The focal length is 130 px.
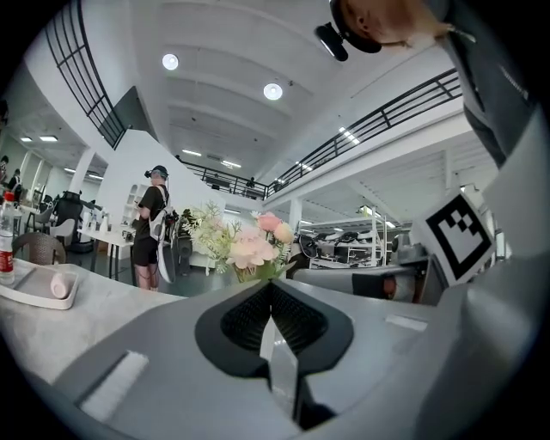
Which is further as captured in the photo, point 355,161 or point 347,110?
point 347,110

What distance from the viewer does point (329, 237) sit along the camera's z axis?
97.69 inches

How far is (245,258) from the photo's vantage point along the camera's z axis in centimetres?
18.1

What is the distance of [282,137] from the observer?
5.56 metres

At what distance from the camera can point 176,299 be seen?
40.7cm

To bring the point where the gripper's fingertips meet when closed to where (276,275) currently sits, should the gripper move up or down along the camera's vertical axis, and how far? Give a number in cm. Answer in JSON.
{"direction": "down", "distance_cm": 4.3}

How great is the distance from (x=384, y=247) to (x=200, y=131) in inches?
325.37

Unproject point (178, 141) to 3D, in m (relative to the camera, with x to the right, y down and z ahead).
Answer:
(-5.423, -4.397, 5.868)

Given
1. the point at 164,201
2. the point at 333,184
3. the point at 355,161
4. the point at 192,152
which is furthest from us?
the point at 192,152

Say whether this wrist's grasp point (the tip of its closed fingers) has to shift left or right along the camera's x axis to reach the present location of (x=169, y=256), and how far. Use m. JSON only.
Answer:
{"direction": "left", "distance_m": 1.151}

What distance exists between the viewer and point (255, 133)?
222.26 inches

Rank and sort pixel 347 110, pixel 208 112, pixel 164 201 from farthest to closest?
pixel 208 112 > pixel 347 110 > pixel 164 201

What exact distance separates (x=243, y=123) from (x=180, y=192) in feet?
14.35

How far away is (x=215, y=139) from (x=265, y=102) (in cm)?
338.4

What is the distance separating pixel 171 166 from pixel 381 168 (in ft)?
15.51

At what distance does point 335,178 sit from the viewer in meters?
2.41

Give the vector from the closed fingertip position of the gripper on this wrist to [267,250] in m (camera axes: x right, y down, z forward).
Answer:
(-0.015, -0.003, 0.082)

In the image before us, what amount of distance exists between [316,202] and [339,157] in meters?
2.13

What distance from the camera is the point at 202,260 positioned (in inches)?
120.57

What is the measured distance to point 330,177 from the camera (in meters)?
2.54

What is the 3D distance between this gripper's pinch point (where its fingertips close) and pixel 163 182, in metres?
1.70

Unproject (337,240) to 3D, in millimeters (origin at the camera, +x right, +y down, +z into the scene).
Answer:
(1220, 431, 2263)

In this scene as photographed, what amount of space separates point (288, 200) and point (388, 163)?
2.72 m

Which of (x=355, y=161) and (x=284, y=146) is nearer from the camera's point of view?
(x=355, y=161)

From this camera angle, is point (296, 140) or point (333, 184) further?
point (296, 140)

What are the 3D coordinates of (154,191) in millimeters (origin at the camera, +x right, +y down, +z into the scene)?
(-1192, -264, 1027)

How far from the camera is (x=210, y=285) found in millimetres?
2245
